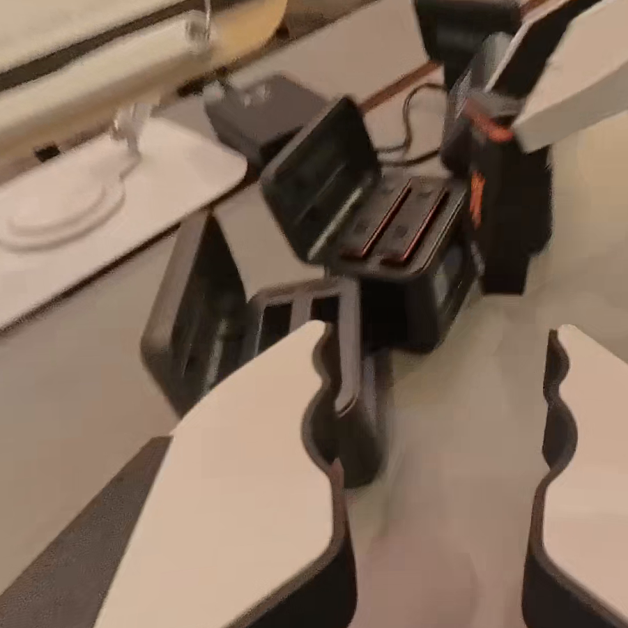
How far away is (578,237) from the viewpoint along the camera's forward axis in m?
0.287

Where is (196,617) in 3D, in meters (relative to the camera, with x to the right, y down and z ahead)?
(-0.012, 0.035, 0.065)

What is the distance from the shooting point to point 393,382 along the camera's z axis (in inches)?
10.06

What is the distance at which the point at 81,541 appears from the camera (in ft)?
0.258

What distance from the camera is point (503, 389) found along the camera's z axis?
0.762 feet

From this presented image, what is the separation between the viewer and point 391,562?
0.640 feet

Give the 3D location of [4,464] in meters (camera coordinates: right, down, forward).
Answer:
(-0.135, 0.073, 0.293)

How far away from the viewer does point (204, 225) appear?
21.5cm

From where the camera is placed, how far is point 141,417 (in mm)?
289

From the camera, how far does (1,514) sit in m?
0.272

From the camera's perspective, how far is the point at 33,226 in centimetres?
42.9
